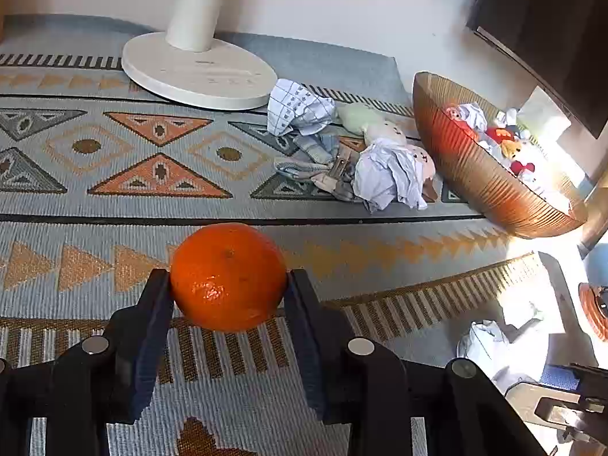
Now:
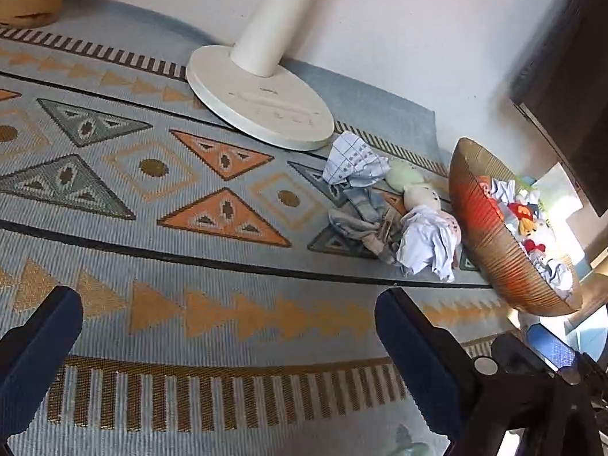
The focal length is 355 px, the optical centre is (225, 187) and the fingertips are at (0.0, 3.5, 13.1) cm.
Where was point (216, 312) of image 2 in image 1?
[148, 265]
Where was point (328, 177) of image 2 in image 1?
[273, 129]
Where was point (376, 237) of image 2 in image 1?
[328, 175]
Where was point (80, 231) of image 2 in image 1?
[16, 209]
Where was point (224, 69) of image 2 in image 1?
[156, 51]
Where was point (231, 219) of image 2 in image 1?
[164, 179]
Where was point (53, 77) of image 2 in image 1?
out of view
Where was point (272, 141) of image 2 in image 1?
[210, 106]
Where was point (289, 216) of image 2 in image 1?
[229, 169]
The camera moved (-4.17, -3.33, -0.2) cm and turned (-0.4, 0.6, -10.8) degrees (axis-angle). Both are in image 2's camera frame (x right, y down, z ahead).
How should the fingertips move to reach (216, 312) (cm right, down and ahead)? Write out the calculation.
Match in image 1: (148, 265)
Lens distortion: small
Without the rotation = (148, 265) rotated by (0.4, -0.6, 10.8) degrees = (131, 246)
Disparity in x = 131 − 216 = -85 px
Pixels from centre = 131 − 225 = -94 px
Depth = (focal length × move right − pixels from centre × move ahead) ÷ disparity = (355 × (-4.17) − (-94) × (-0.2)) ÷ (-85) = (-1480.35 − 18.8) ÷ (-85) = -1499.15 ÷ (-85) = 17.6 cm
Right of the camera ≈ -0.5 cm
Down from the camera ≈ 6.5 cm
From the fingertips = (right, down, depth) − fingertips = (-0.5, 6.5, 17.6) − (0.0, 3.5, 13.1) = (-0.5, 3.0, 4.5) cm
Between the fingers? no
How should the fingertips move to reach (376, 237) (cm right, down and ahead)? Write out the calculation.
Match in image 1: (328, 175)
Lens distortion: too large to triangulate
Estimated depth ≈ 24.2 cm
Right of the camera ≈ 11.1 cm
Down from the camera ≈ 3.7 cm
From the fingertips = (right, down, depth) − fingertips = (11.1, 3.7, 24.2) − (0.0, 3.5, 13.1) = (11.1, 0.2, 11.1) cm
Between the fingers? no
